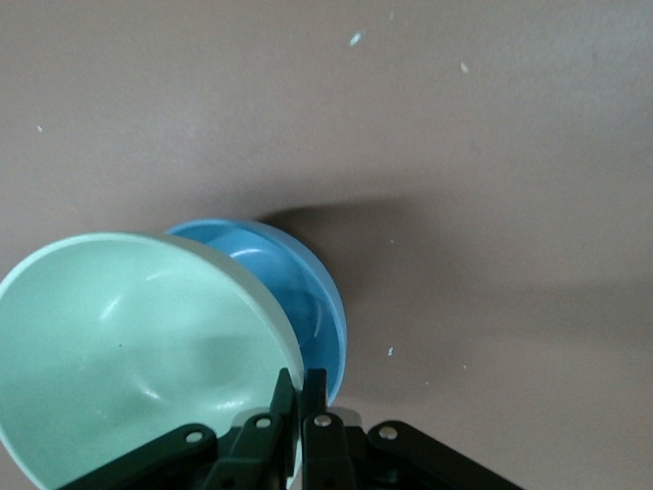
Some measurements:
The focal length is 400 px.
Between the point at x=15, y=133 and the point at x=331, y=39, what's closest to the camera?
point at x=331, y=39
